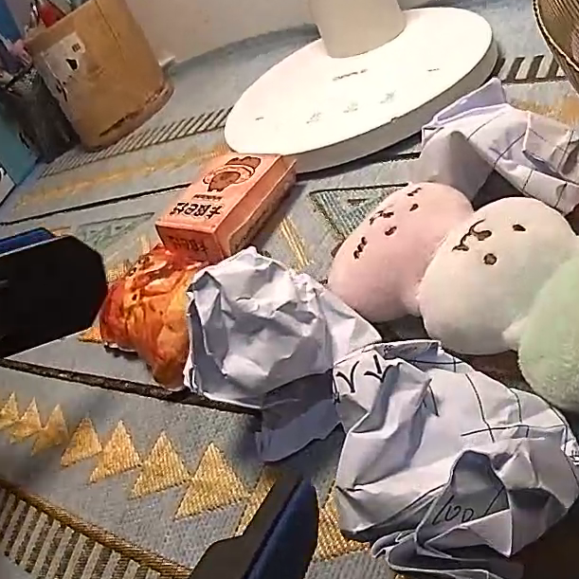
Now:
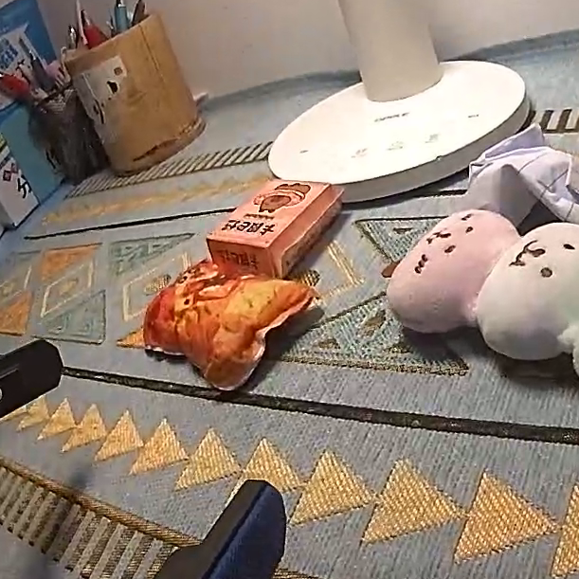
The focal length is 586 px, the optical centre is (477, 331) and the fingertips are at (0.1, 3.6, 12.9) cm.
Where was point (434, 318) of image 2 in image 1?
[375, 308]
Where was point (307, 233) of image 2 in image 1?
[256, 212]
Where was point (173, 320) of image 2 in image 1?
[123, 317]
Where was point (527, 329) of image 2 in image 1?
[469, 323]
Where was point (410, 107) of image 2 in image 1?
[369, 63]
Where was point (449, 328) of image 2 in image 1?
[393, 317]
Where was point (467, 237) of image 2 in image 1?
[411, 216]
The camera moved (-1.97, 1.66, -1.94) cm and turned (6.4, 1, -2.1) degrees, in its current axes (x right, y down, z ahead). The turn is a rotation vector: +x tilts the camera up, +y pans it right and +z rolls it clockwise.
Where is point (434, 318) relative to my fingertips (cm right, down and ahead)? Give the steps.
Same point in image 1: (375, 308)
Lens distortion: small
Without the rotation = (375, 308) rotated by (-6.4, -1, 2.1) degrees = (364, 370)
Parallax in x = 364 - 434 = -70 px
Pixels from centre = 364 - 477 = -113 px
Depth = (focal length · move right - pixels from centre · move ahead) / parallax = (586 · (-1.97) - (-113) · (-1.94)) / (-70) = (-1154.42 - 219.22) / (-70) = -1373.64 / (-70) = 19.6 cm
Right of the camera = (x - centre x) · depth / focal length = (434 - 477) · 19.6 / 586 = -1.4 cm
Down from the camera = (y - centre y) · depth / focal length = (318 - 331) · 19.6 / 586 = -0.4 cm
From the fingertips = (right, down, depth) - fingertips = (-1.4, -0.4, 19.6) - (0.1, 3.6, 12.9) = (-1.5, -4.0, 6.7) cm
Is that point where the fingertips would close? no
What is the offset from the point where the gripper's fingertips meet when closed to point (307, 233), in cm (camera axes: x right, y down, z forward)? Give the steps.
Same point in image 1: (256, 212)
Lens distortion: too large to triangulate
Depth ≈ 26.1 cm
Right of the camera ≈ -7.9 cm
Down from the camera ≈ -4.5 cm
From the fingertips = (right, down, depth) - fingertips = (-7.9, -4.5, 26.1) - (0.1, 3.6, 12.9) = (-8.0, -8.1, 13.2) cm
Is that point where the fingertips would close? no
